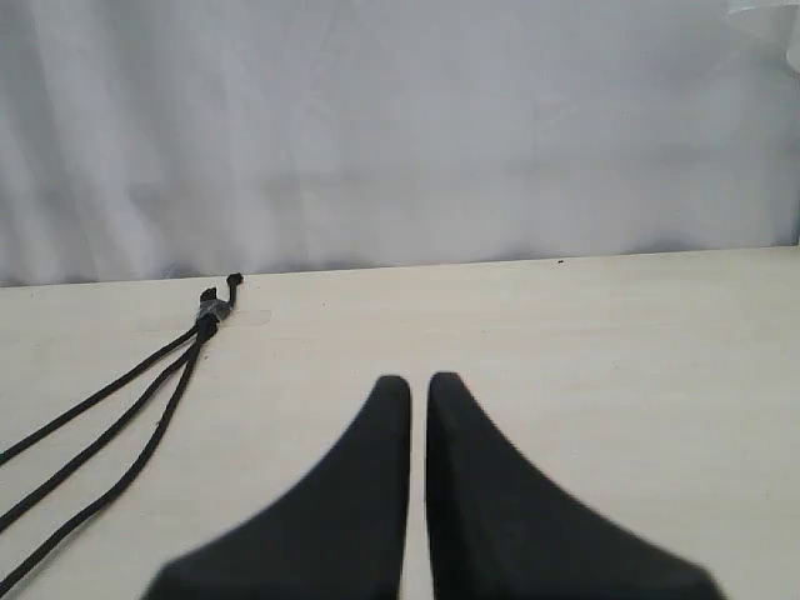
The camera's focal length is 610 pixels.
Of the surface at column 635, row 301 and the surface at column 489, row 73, the surface at column 489, row 73 is higher.
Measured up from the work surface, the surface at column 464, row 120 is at 16.9 cm.
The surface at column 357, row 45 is 25.3 cm above the work surface.
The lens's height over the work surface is 29.6 cm.
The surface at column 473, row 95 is 19.4 cm above the work surface.
